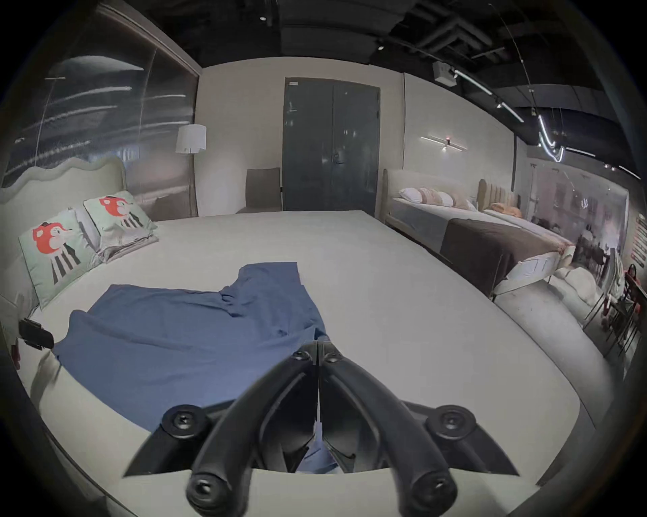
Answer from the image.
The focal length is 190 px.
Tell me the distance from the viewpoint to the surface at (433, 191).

243.1 cm

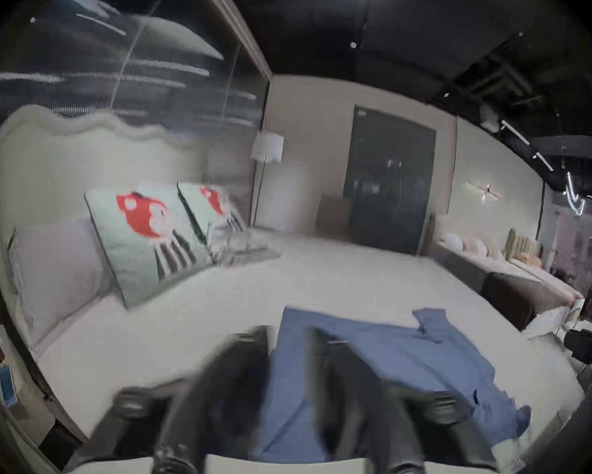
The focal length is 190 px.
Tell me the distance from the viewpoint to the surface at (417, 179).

264.7 cm

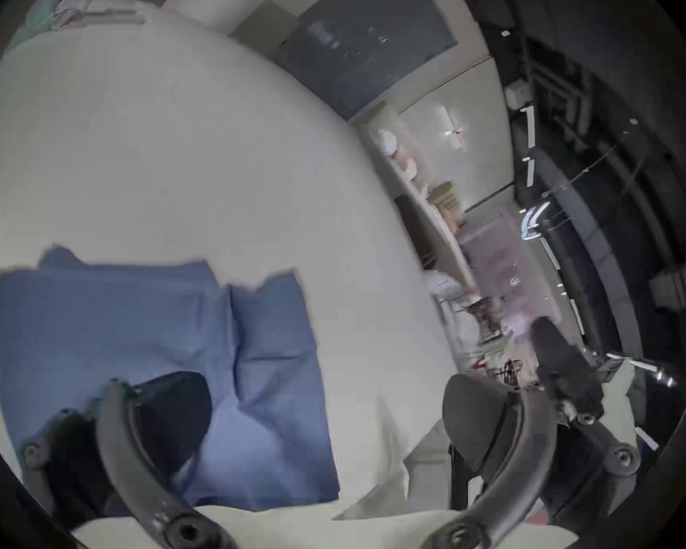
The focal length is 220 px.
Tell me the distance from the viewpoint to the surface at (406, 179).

255.9 cm

